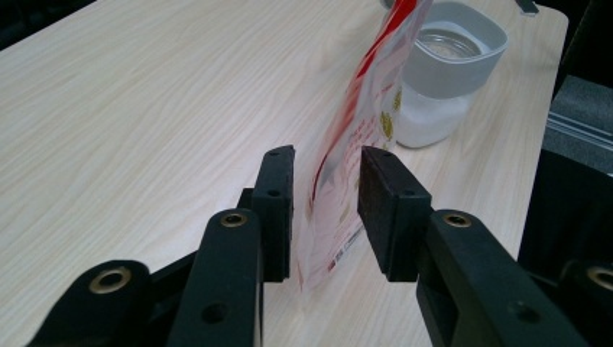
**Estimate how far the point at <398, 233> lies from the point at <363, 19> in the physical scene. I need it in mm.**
422 millimeters

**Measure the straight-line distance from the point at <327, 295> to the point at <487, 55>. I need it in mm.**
210 millimeters

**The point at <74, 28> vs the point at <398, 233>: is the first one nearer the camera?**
no

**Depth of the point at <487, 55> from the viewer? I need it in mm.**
226 millimeters

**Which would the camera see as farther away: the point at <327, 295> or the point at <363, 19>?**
the point at <363, 19>

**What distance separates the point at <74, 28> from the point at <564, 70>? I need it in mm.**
619 millimeters

